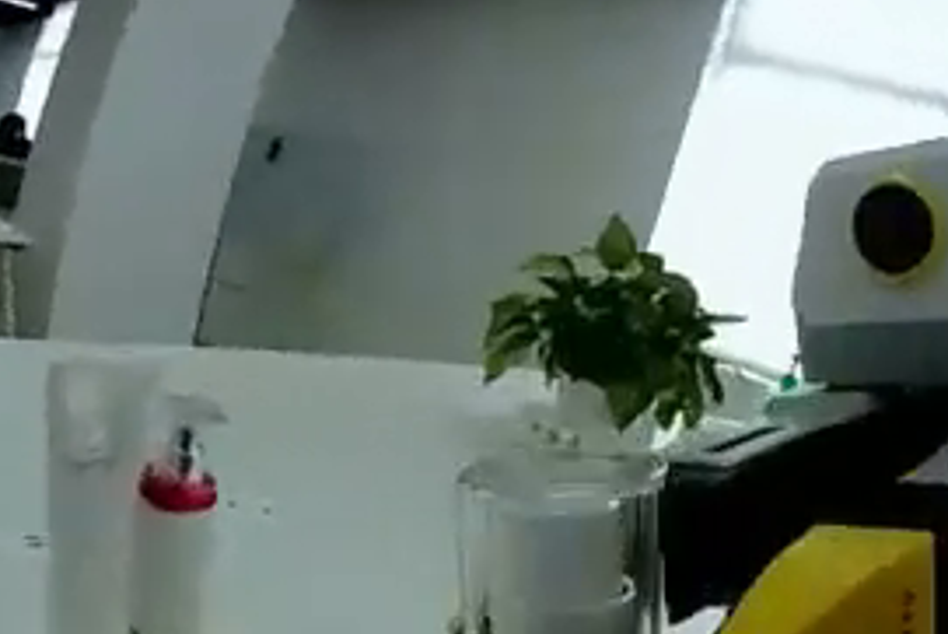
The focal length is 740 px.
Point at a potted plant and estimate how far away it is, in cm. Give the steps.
Pixel: (613, 327)
Opposite edges: (560, 402), (674, 274)
Size in the image = √((674 - 560)² + (402 - 274)²) = 171 px
True size ≈ 26.8 cm
Distance from the camera = focal length · true size / size in the image = 740 · 26.8 / 171 = 116.0 cm
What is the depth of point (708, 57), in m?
2.464
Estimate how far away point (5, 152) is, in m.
2.958
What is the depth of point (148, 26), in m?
2.017
